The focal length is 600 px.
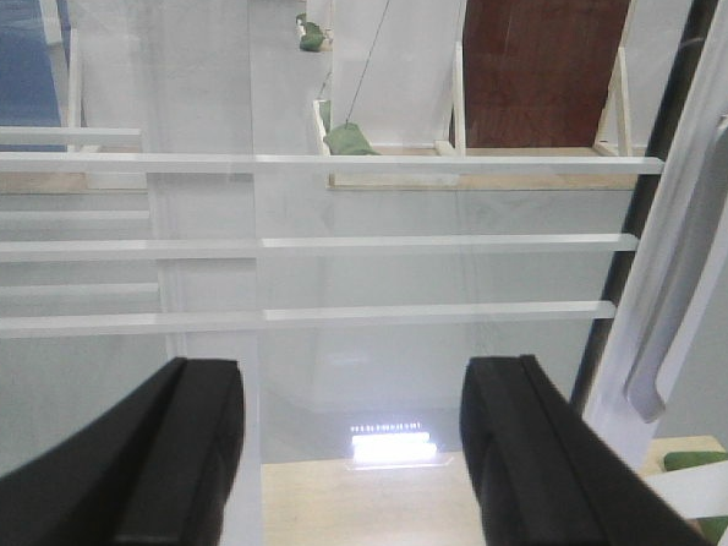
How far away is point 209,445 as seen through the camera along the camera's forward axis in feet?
0.300

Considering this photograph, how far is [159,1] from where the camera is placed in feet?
1.204

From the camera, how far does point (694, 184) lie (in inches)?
17.87

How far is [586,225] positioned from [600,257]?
1.31 inches

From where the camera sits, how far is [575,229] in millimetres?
485

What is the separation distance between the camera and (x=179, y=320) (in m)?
0.475

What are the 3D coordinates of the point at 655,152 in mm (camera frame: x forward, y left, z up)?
(462, -221, 92)

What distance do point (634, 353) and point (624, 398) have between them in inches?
2.34

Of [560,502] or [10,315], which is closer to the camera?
[560,502]

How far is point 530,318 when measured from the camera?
0.528 metres

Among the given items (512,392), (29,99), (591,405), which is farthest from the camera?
(591,405)

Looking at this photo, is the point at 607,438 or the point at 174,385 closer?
the point at 174,385

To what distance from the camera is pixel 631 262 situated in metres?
0.494

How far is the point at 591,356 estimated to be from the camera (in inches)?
21.77

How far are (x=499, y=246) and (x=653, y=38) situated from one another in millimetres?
202

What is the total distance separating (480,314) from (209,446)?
441 millimetres

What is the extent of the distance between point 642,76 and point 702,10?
0.061m

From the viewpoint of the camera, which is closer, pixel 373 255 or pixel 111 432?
pixel 111 432

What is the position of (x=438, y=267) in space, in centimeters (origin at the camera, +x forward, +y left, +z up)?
(49.0, -6.0, 0.5)

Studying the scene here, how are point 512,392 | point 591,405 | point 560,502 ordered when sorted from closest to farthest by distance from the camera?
point 560,502
point 512,392
point 591,405

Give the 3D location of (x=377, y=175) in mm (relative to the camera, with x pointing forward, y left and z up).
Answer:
(442, -10, 72)

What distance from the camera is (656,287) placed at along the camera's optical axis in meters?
0.509
